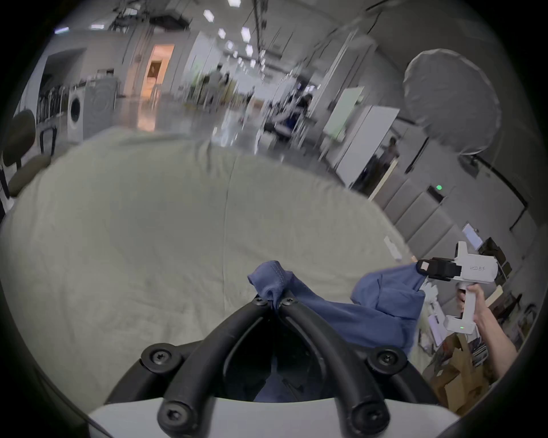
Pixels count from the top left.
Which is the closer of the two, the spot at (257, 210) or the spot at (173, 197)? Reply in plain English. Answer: Between the spot at (257, 210) and the spot at (173, 197), the one that comes first in depth is the spot at (173, 197).
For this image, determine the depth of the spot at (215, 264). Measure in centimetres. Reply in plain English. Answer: The spot at (215, 264) has a depth from the camera of 30.5 centimeters.
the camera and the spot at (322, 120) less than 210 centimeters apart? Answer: No.
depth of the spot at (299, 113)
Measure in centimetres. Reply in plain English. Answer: The camera is separated from the spot at (299, 113) by 330.8 centimeters.
